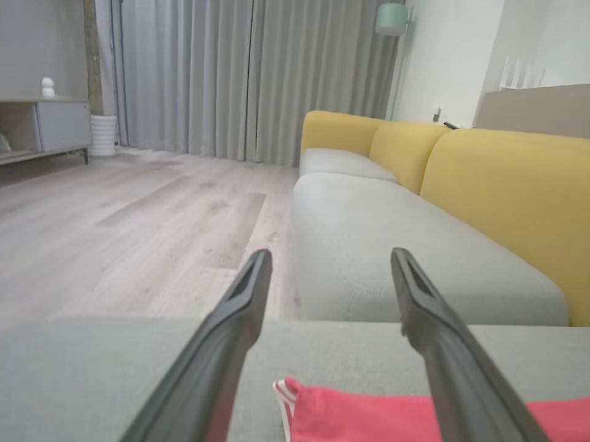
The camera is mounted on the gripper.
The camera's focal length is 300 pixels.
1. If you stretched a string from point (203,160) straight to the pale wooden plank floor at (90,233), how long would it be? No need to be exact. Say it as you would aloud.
seven feet
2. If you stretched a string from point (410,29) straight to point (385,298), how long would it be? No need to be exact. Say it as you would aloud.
eleven feet
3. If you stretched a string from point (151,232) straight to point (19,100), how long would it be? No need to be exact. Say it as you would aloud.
four feet
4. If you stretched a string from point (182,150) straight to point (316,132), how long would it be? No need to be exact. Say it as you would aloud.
six feet
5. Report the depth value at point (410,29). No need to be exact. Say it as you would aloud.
ten feet
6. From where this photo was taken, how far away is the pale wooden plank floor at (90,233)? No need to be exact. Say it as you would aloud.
five feet
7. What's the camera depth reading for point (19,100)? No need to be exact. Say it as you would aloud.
six feet
